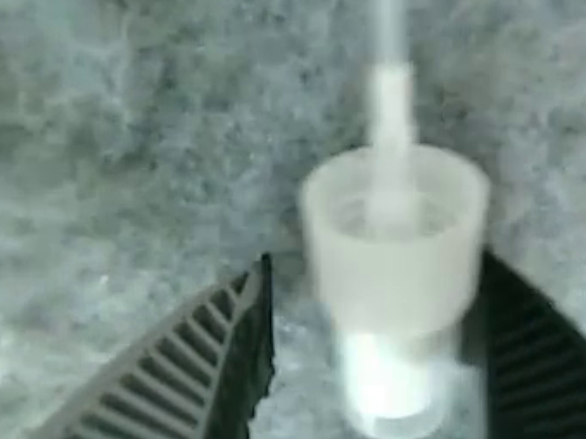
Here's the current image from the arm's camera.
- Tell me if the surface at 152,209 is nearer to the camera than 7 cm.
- no
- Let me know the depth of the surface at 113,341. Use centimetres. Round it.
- approximately 14 cm
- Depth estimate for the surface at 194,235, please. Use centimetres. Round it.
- approximately 13 cm
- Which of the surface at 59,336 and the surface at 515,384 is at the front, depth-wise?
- the surface at 515,384
